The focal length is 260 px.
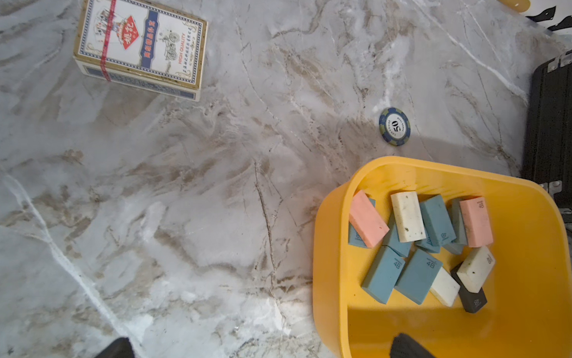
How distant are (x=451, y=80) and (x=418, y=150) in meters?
0.108

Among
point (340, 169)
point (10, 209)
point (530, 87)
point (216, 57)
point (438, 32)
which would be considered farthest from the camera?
point (530, 87)

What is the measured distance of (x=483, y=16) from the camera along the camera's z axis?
0.399 meters

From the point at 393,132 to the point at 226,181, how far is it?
18.8 centimetres

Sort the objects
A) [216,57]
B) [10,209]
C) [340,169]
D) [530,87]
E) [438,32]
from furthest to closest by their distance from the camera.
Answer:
[530,87] → [438,32] → [340,169] → [216,57] → [10,209]

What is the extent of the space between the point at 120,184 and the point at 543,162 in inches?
18.30

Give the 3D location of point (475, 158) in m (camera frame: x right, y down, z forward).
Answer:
(0.228, -0.022, 0.341)

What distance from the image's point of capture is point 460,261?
294 millimetres

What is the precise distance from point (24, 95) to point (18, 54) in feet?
0.097

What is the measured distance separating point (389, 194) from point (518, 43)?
1.088ft

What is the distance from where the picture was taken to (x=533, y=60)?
425 mm

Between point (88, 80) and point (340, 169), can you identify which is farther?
point (340, 169)

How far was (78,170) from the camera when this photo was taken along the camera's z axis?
7.01 inches

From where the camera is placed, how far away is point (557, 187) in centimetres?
32.3

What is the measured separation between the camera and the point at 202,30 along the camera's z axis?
217 millimetres

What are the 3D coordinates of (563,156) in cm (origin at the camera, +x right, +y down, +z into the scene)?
(31.7, -2.2, 33.3)

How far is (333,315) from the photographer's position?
0.173 m

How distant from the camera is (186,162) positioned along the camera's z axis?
209 mm

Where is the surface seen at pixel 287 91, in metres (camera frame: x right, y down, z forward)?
(0.000, -0.077, 0.258)

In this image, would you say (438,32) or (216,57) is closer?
(216,57)

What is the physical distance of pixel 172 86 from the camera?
0.666 feet

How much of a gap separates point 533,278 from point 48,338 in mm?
423
